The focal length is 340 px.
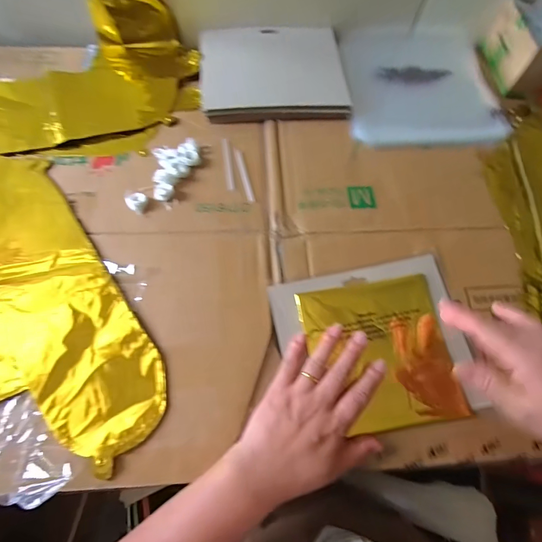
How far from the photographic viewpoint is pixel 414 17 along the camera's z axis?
0.536m

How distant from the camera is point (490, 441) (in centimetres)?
32.9

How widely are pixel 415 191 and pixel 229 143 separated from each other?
24.9 centimetres

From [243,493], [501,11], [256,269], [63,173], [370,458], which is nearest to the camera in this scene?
[243,493]

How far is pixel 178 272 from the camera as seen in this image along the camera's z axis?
0.371 metres

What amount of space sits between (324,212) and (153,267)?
0.689ft

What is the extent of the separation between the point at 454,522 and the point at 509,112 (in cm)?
59.3

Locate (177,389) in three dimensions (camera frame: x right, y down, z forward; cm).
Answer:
(-9.0, 11.4, 32.9)

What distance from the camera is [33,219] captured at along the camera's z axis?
0.387 m

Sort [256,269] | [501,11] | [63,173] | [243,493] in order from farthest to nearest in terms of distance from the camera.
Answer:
1. [501,11]
2. [63,173]
3. [256,269]
4. [243,493]

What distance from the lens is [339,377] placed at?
31.5 centimetres

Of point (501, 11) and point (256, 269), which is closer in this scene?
point (256, 269)

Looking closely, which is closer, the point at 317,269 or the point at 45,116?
the point at 317,269

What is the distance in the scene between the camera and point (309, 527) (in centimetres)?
38.1

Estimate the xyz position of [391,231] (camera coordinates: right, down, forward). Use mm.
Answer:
(146, -49, 415)

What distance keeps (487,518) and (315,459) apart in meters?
0.412

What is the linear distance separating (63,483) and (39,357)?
0.117 meters

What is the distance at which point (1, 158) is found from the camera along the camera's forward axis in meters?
0.422

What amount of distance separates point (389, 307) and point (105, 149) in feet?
1.323

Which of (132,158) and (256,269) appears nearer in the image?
(256,269)

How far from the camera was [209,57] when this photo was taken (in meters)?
0.501

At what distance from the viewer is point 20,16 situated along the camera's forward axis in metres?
0.566

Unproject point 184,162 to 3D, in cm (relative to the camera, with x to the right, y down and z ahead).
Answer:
(-10.7, -13.6, 42.5)
